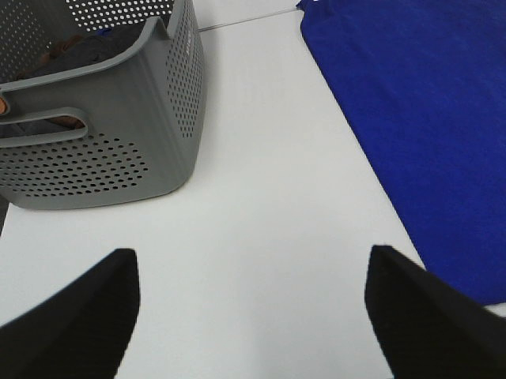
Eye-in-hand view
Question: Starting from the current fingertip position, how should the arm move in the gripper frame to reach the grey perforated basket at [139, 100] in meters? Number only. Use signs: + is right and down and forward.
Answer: [-0.097, -0.008, 0.253]

